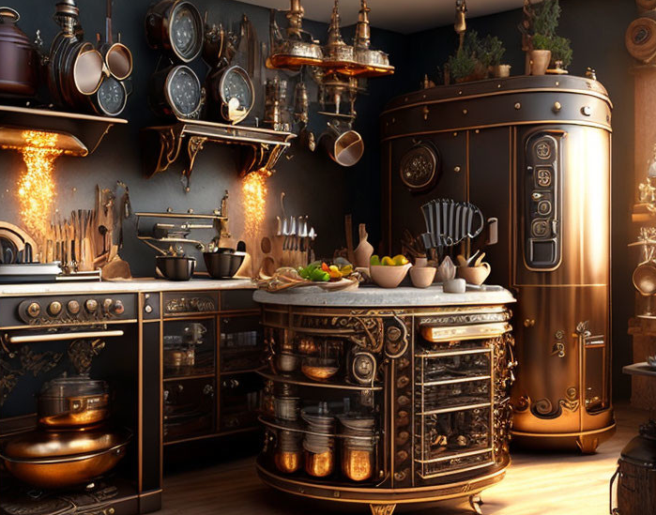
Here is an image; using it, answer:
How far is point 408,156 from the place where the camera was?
225 inches

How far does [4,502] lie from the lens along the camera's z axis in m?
3.89

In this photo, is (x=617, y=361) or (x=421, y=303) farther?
(x=617, y=361)

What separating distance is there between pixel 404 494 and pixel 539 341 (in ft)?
6.06

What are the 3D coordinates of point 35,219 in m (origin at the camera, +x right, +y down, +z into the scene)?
(-1.72, -0.23, 4.77)

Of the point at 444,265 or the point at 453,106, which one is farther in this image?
the point at 453,106

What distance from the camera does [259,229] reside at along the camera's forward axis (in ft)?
19.1

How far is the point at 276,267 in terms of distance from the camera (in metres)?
5.85

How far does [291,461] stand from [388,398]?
0.59 metres

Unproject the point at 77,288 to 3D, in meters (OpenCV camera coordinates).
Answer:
(-1.18, 0.15, 3.83)

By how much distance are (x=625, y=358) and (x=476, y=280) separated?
2045 mm

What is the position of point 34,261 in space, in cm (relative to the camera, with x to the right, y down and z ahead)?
(-171, 2, 471)

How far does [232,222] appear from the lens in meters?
5.70

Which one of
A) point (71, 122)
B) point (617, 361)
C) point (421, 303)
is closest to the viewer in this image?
point (421, 303)

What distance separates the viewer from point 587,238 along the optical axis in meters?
5.20

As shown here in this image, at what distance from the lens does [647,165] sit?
5.73 metres

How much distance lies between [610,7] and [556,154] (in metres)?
1.51

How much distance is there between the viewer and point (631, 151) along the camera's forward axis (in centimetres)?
585

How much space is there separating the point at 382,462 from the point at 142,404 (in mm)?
1245

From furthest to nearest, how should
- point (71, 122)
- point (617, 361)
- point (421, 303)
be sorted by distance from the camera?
1. point (617, 361)
2. point (71, 122)
3. point (421, 303)

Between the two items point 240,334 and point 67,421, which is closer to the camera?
point 67,421

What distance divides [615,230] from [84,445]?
4.01 m

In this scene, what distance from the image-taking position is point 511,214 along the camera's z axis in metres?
5.24
